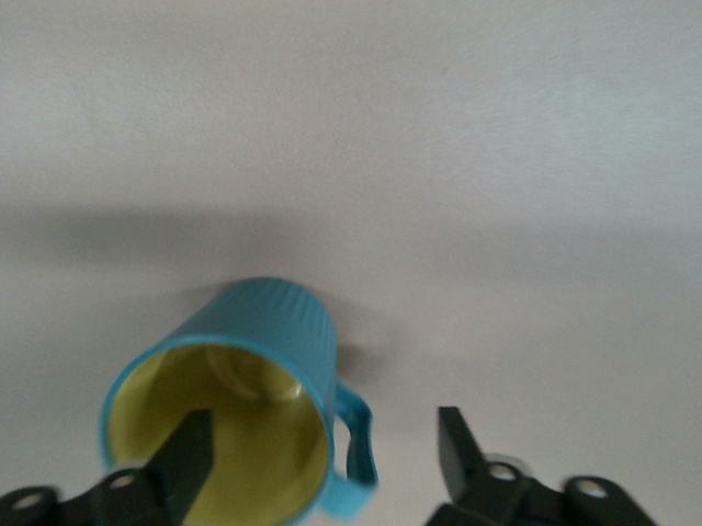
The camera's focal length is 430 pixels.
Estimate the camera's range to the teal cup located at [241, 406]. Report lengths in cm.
22.0 cm

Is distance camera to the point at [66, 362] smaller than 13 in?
Yes

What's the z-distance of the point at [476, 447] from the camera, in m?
0.122 m

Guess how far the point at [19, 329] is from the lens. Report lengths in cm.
23.3 cm

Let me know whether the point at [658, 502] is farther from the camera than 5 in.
Yes

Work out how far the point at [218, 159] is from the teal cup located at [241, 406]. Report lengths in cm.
12.7 cm

